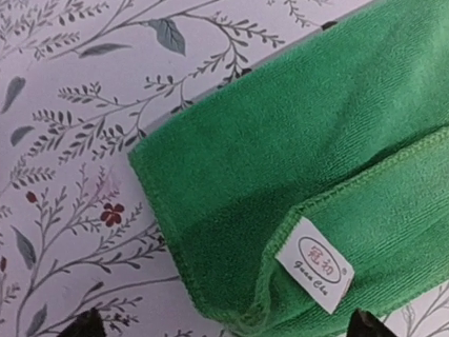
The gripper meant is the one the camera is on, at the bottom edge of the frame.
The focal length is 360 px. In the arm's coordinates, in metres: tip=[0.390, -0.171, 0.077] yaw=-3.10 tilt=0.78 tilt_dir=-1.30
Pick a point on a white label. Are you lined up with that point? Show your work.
White label: at (310, 260)
Where the gripper would land, going straight down: (259, 304)
Gap right in the image ≈ 0.025 m
Gap up in the image ≈ 0.021 m
Image right, in the arm's axes = (cos(yaw), sin(yaw)) = (cos(-3.10), sin(-3.10)) = (-0.999, -0.042)
Image up, in the arm's axes = (-sin(yaw), cos(yaw)) = (0.042, -0.999)
Move = gap right × image right + gap up × image up = 0.025 × (-0.999, -0.042) + 0.021 × (0.042, -0.999) = (-0.024, -0.022) m
New position = tip + move = (0.390, -0.171) + (-0.024, -0.022) = (0.366, -0.193) m
Length of the move = √((-0.024)² + (-0.022)²) = 0.033 m
Lined up (within 0.02 m)? 0.033 ≥ 0.02, so no
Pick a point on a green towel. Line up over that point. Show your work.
Green towel: at (407, 130)
Where the gripper would land, going straight down: (259, 304)
Gap right in the image ≈ 0.076 m
Gap up in the image ≈ 0.079 m
Image right, in the arm's axes = (cos(yaw), sin(yaw)) = (cos(-3.10), sin(-3.10)) = (-0.999, -0.042)
Image up, in the arm's axes = (-sin(yaw), cos(yaw)) = (0.042, -0.999)
Move = gap right × image right + gap up × image up = 0.076 × (-0.999, -0.042) + 0.079 × (0.042, -0.999) = (-0.073, -0.082) m
New position = tip + move = (0.390, -0.171) + (-0.073, -0.082) = (0.317, -0.253) m
Length of the move = √((-0.073)² + (-0.082)²) = 0.110 m
Already lined up (within 0.02 m)? 0.110 ≥ 0.02, so no
